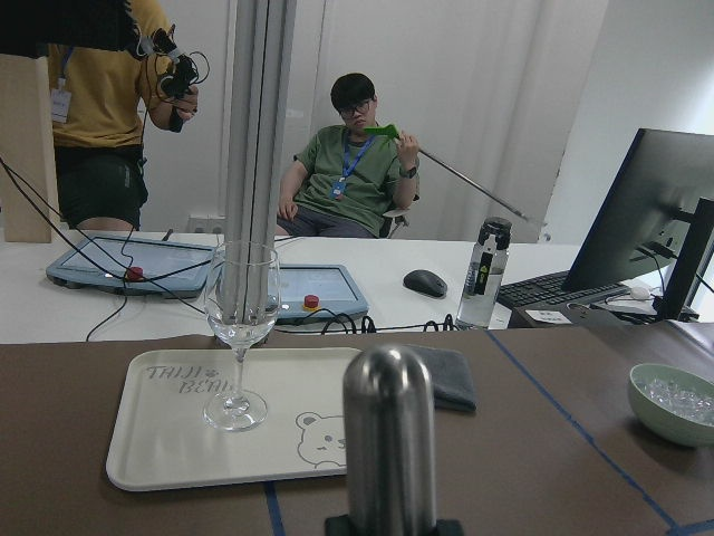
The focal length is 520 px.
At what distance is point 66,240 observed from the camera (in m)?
1.162

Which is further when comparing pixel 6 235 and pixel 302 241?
pixel 302 241

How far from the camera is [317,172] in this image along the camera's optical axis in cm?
245.9

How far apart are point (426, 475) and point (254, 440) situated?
454 mm

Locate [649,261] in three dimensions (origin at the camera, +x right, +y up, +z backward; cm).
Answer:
(64.0, 2.0, -113.5)

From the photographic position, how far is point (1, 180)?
112.5 cm

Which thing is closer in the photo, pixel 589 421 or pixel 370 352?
pixel 370 352

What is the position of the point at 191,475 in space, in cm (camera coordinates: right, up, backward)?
(-15.9, -19.5, -49.5)

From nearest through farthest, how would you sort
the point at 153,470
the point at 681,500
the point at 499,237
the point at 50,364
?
the point at 153,470 → the point at 681,500 → the point at 50,364 → the point at 499,237

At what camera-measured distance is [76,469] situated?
0.484 m

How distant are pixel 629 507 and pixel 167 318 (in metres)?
0.776

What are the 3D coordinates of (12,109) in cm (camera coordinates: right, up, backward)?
(-72.5, 33.9, -108.6)

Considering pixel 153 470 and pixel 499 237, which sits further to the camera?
pixel 499 237

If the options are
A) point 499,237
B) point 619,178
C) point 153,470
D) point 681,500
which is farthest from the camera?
point 499,237

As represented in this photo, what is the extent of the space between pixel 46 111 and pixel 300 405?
3.114ft

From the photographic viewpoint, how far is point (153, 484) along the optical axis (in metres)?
0.469

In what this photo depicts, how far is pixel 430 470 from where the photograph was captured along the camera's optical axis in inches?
5.38

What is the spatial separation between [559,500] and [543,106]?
2.191 metres

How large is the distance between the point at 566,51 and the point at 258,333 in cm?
224.9

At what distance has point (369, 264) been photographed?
134.8cm

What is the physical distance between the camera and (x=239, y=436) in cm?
55.5

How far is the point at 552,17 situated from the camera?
7.595ft

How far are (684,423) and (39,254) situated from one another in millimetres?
1218
